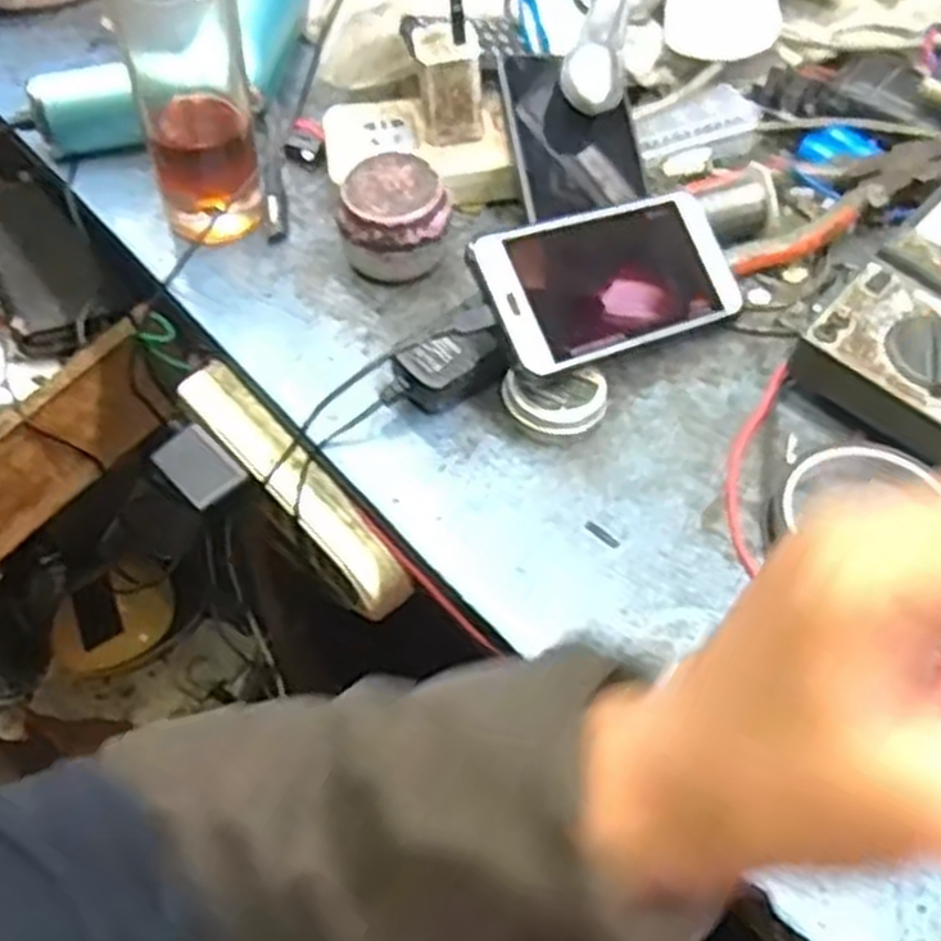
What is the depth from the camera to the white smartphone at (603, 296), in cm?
52.2
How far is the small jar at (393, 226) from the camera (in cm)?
56.3
